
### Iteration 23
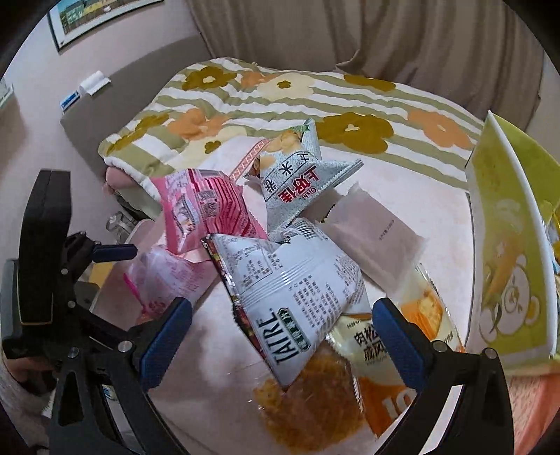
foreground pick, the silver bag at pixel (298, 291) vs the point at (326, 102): the silver bag at pixel (298, 291)

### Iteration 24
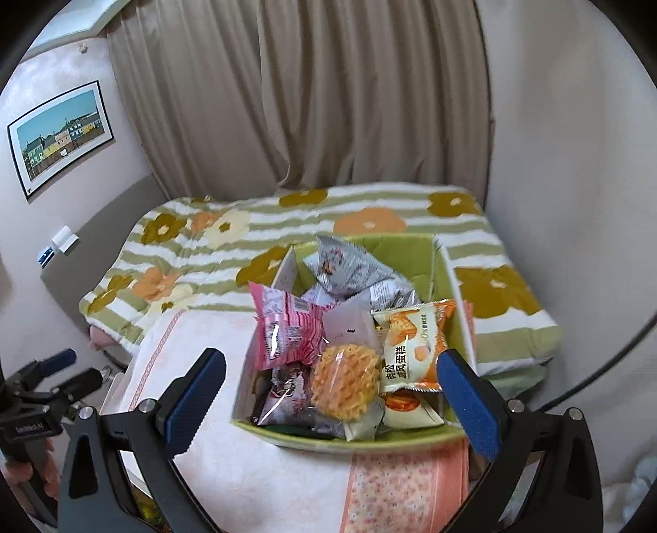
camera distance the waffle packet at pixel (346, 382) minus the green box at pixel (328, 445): 4.3 centimeters
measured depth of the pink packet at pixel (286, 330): 28.0 centimeters
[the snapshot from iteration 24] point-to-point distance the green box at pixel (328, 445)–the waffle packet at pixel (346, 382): 6.6 centimeters
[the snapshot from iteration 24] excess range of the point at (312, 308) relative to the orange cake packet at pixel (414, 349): 7.8 centimeters
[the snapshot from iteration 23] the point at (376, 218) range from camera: 18.9 centimeters
